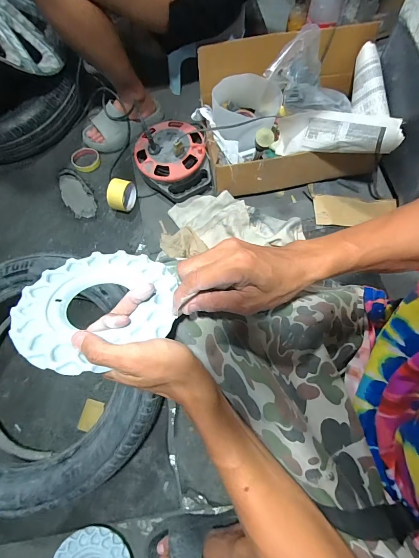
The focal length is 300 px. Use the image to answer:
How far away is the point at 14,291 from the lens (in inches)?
26.37

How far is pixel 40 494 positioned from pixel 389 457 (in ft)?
1.867

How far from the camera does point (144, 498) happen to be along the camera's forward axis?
66.1 cm

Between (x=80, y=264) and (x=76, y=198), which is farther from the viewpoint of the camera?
(x=76, y=198)

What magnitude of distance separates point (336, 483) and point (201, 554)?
47.5 cm

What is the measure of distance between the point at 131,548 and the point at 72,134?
1.156m

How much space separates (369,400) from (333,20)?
1.037 meters

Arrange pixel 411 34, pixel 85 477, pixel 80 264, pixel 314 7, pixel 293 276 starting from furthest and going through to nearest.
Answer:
pixel 314 7 > pixel 411 34 > pixel 85 477 > pixel 80 264 > pixel 293 276

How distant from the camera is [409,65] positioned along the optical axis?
2.200ft

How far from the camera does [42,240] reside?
860mm

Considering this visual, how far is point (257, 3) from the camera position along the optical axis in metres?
1.128

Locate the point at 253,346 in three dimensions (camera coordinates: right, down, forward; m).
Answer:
(0.051, 0.079, 0.345)

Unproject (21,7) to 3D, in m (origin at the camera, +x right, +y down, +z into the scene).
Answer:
(-0.525, -0.756, 0.827)

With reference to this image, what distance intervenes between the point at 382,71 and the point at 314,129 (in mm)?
229

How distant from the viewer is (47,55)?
0.858 m

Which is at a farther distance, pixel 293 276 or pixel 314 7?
pixel 314 7

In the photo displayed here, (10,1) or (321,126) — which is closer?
(321,126)

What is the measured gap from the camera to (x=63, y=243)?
0.857 meters

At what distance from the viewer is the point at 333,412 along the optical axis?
13.06 inches

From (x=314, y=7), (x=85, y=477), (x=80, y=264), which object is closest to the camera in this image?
(x=80, y=264)

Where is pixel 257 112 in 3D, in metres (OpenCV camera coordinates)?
(0.140, -0.483, 0.859)

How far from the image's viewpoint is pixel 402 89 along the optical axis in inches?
27.50

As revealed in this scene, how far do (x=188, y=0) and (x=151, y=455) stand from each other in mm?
1055
